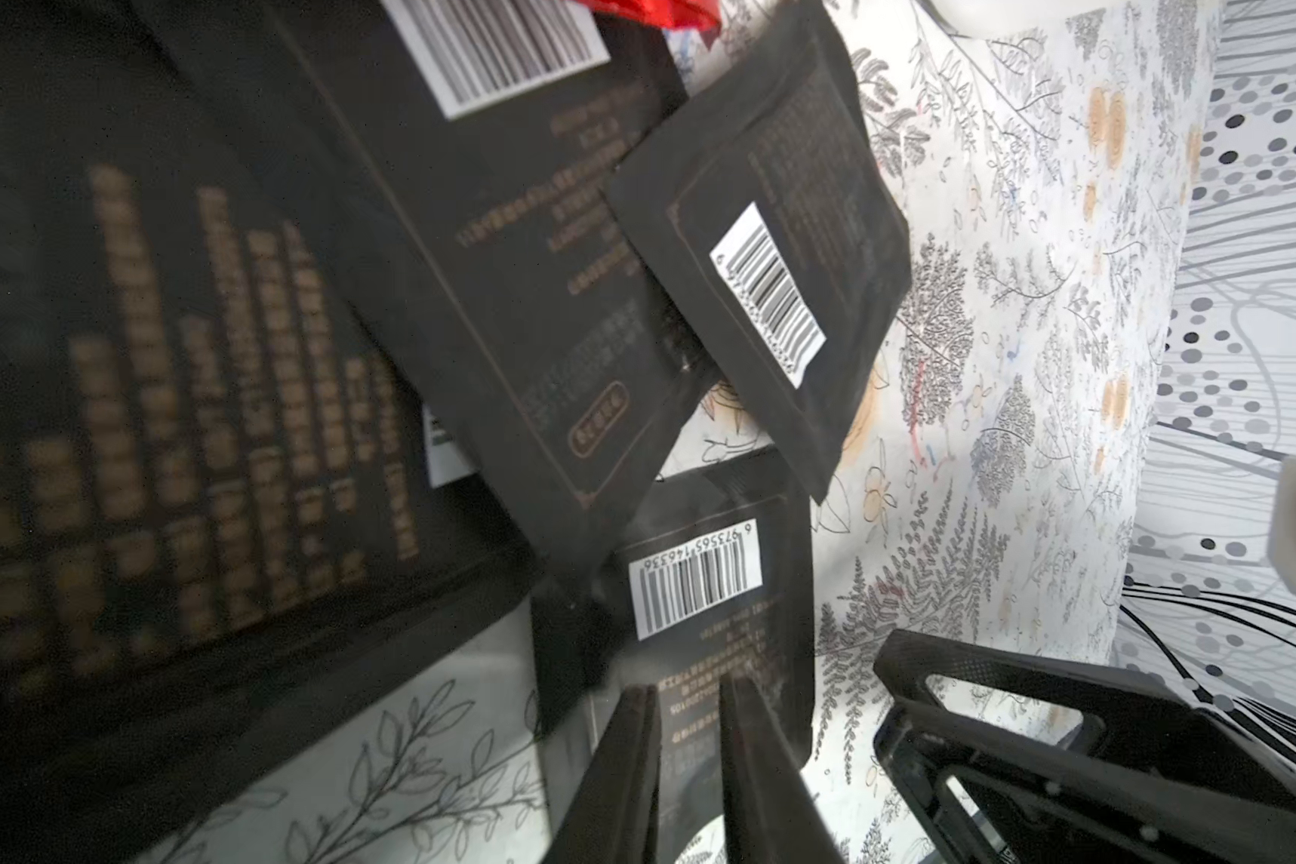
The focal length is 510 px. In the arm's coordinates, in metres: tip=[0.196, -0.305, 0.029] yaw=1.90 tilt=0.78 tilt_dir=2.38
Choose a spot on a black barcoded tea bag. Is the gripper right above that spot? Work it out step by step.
Black barcoded tea bag: pixel (702, 585)
Spot straight below the gripper: (630, 661)
Error right in the image ≈ 0.020 m
Error up in the image ≈ 0.010 m
Image right, in the arm's axes = (cos(yaw), sin(yaw)) = (cos(1.90), sin(1.90)) = (-0.323, 0.946)
Image up, in the arm's axes = (-sin(yaw), cos(yaw)) = (-0.946, -0.323)
Move = error right × image right + error up × image up = 0.020 × (-0.323, 0.946) + 0.010 × (-0.946, -0.323) = (-0.016, 0.016) m
New position = tip + move = (0.196, -0.305) + (-0.016, 0.016) = (0.180, -0.289) m
Distance to move = √((-0.016)² + 0.016²) = 0.023 m
Lined up (within 0.02 m)? 0.023 ≥ 0.02, so no
